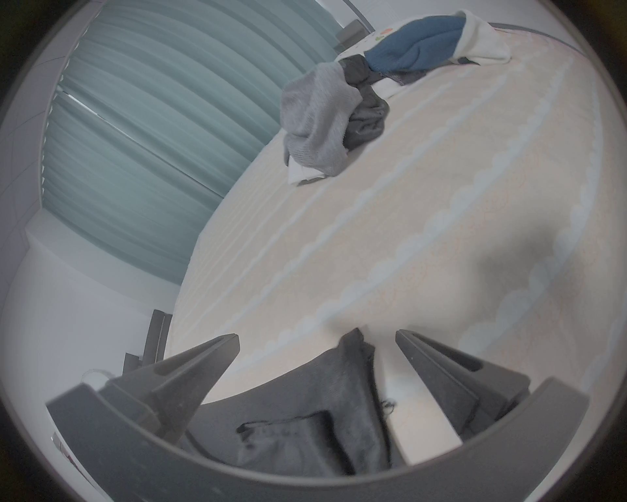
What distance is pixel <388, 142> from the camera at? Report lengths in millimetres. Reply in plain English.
Somewhere near 181 mm.
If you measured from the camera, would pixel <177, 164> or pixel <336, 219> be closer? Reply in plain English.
It's pixel <336, 219>.
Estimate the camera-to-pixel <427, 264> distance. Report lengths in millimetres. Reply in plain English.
Estimated at 103 mm.
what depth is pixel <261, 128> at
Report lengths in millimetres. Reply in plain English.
About 1079 mm.
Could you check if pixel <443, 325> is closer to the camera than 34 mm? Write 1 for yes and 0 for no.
0
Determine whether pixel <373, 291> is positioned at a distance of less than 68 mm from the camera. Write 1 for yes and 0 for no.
0
